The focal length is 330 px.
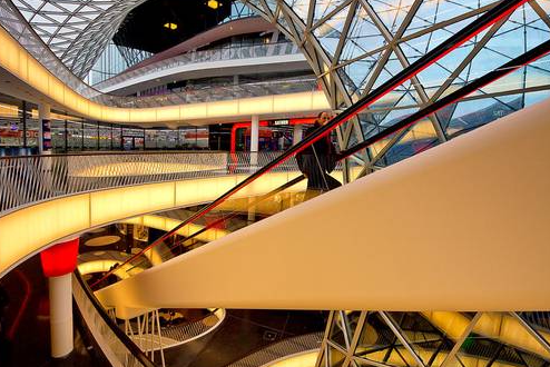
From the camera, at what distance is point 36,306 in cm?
1602

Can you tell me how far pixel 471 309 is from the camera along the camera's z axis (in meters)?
1.81

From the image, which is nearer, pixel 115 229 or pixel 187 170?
pixel 187 170

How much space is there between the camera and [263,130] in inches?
1444

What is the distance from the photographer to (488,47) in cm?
920

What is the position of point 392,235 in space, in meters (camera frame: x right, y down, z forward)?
(0.66, 0.29, 1.90)

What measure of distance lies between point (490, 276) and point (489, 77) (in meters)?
2.44

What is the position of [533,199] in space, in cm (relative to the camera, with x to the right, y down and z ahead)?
(112, 7, 147)

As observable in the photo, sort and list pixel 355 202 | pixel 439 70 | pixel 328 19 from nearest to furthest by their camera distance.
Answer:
pixel 355 202 → pixel 439 70 → pixel 328 19

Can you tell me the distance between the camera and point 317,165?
6357mm

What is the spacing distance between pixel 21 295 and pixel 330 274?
823 inches

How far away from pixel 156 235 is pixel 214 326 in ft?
61.2

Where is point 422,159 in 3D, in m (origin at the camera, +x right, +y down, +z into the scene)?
(0.82, -0.14, 1.86)

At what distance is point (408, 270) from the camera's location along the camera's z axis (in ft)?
6.19

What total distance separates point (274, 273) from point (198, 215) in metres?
4.91

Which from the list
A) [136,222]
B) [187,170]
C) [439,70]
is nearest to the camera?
[439,70]

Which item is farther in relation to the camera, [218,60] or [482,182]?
[218,60]

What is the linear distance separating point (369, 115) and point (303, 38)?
20.3 ft

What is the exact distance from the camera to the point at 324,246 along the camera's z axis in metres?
2.25

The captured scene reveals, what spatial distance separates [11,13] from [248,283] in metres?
16.0

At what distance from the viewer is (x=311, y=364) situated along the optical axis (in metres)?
19.5

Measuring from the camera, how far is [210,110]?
2805cm

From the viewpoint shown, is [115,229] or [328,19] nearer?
[328,19]
